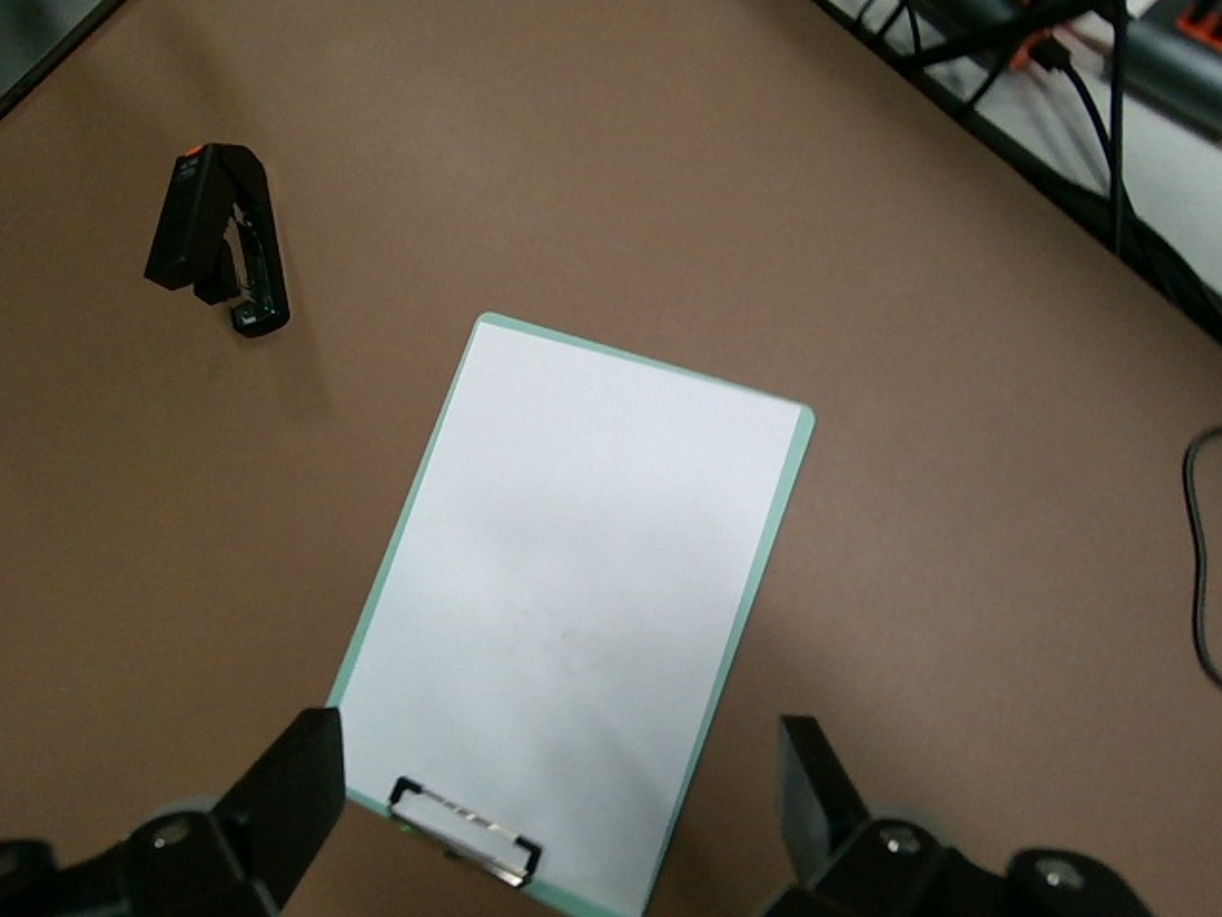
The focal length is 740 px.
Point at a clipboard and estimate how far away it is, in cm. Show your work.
Location: (537, 667)
Opposite edges: (469, 857), (643, 357)
Size in the image = √((643 − 469)² + (857 − 357)²) = 529 px
True size ≈ 30.4 cm
Distance from the camera = focal length × true size / size in the image = 740 × 30.4 / 529 = 42.5 cm
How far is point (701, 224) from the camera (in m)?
0.455
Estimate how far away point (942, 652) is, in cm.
38.2
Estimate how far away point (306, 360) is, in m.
0.504
